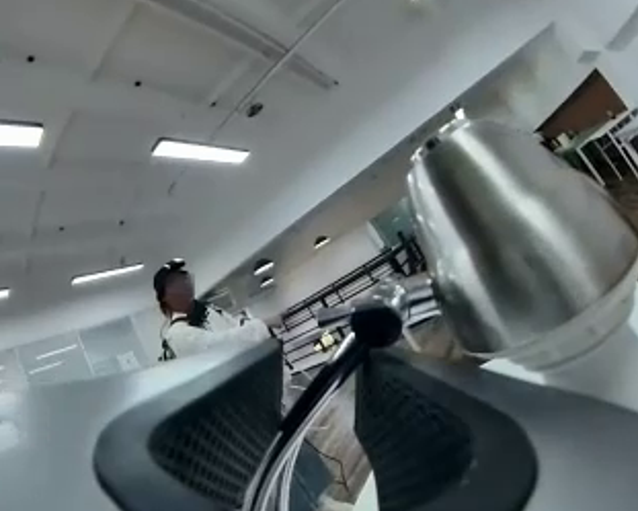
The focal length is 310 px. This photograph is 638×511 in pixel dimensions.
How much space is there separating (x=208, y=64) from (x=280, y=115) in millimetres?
1518

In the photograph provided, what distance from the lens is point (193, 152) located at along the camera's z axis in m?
2.680

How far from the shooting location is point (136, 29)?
73.20 inches

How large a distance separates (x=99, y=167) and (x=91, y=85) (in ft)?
4.476

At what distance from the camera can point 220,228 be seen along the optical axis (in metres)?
5.159

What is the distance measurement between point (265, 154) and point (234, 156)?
1.307 meters

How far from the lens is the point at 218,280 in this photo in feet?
17.872

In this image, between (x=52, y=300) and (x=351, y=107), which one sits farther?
(x=52, y=300)

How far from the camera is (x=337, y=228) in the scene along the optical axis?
520.5cm

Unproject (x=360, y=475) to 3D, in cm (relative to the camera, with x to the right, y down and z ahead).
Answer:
(23.5, 132.0, 172.1)

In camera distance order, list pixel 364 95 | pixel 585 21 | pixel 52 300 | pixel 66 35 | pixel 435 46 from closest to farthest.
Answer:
pixel 66 35 < pixel 585 21 < pixel 435 46 < pixel 364 95 < pixel 52 300

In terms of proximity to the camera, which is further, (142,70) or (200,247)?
(200,247)

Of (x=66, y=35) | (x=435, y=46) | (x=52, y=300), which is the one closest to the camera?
(x=66, y=35)

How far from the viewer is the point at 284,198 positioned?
14.561 ft

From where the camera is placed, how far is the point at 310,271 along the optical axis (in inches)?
215.78

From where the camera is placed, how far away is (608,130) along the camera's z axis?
8.351 feet

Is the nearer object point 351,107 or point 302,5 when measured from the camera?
point 302,5

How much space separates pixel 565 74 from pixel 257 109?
4154 mm

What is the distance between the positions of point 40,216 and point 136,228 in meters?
1.862

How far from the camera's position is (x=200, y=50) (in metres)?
2.390

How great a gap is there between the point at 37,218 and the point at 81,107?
2201mm

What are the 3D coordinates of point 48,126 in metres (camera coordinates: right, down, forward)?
(-2.640, -1.115, 2.245)

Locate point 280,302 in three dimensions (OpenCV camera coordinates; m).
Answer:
(-0.724, 0.892, 5.849)
